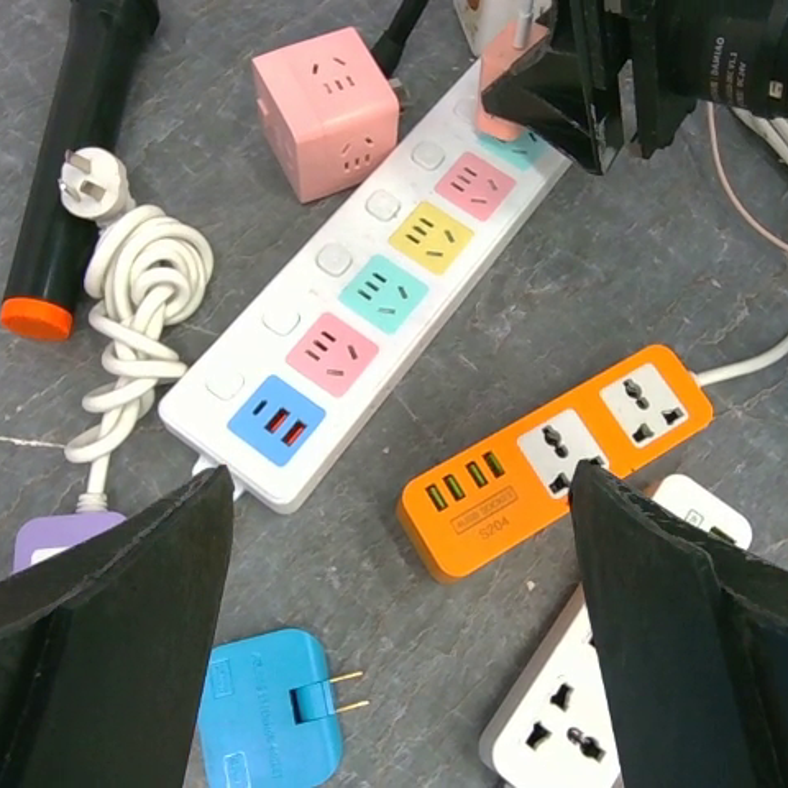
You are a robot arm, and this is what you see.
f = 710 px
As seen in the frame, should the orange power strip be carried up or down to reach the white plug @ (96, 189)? up
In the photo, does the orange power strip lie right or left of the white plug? right
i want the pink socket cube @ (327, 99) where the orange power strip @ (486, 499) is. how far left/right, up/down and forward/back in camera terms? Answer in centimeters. 7.7 cm right / 19.8 cm down / 3.6 cm back
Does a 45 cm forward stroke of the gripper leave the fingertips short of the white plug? no
